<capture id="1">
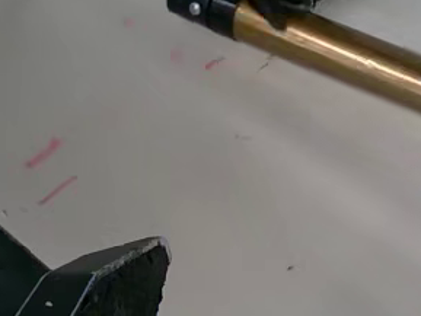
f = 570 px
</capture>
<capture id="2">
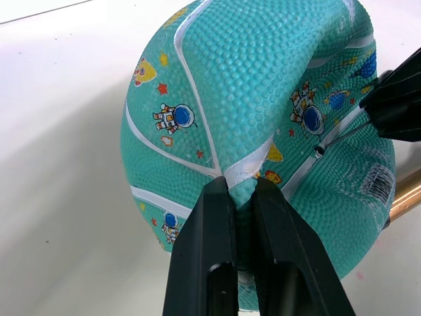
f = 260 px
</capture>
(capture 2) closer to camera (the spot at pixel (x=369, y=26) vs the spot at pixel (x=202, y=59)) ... the spot at pixel (x=202, y=59)
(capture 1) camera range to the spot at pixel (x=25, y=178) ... 29.5 centimetres
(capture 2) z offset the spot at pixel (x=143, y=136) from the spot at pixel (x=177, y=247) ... 5.5 centimetres
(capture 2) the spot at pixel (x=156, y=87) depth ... 10.9 centimetres
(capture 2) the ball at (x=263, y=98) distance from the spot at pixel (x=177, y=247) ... 4.9 centimetres
